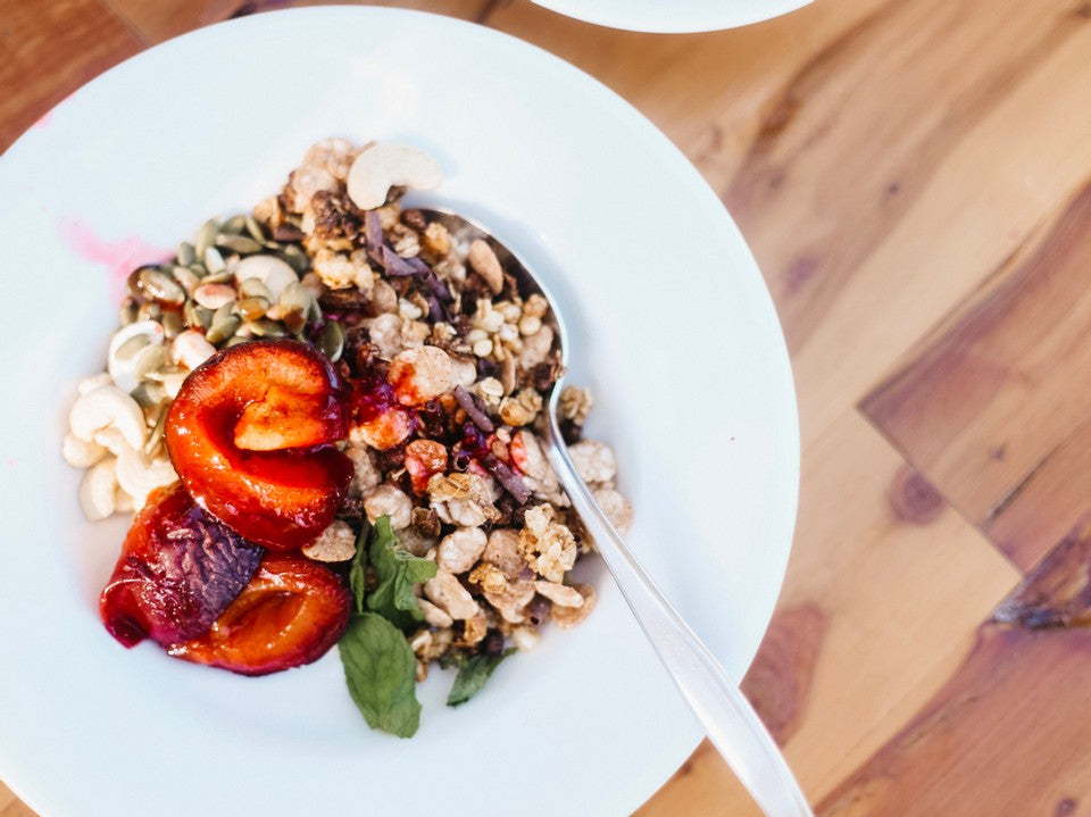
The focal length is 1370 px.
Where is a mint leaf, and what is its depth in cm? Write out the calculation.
Position in the image: (381, 674)
Edge pixels: (360, 615), (402, 736)
Apparent size = sqrt((402 - 360)^2 + (736 - 615)^2) = 128 px
Actual size: about 3.5 cm
Depth = focal length * actual size / apparent size = 1370 * 3.5 / 128 = 37.5 cm
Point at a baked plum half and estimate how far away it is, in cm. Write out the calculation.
Position in the image: (263, 440)
Edge pixels: (240, 344), (290, 549)
Apparent size = sqrt((290 - 240)^2 + (549 - 344)^2) = 211 px
Actual size: about 5.4 cm
Depth = focal length * actual size / apparent size = 1370 * 5.4 / 211 = 35.1 cm
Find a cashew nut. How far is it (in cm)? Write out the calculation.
Position in the image: (390, 173)
Edge pixels: (346, 184), (436, 161)
Apparent size = sqrt((436 - 346)^2 + (184 - 161)^2) = 93 px
Actual size: about 2.5 cm
Depth = focal length * actual size / apparent size = 1370 * 2.5 / 93 = 36.8 cm
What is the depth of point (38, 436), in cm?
36.8
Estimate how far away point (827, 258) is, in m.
0.417
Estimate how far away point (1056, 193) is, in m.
0.421
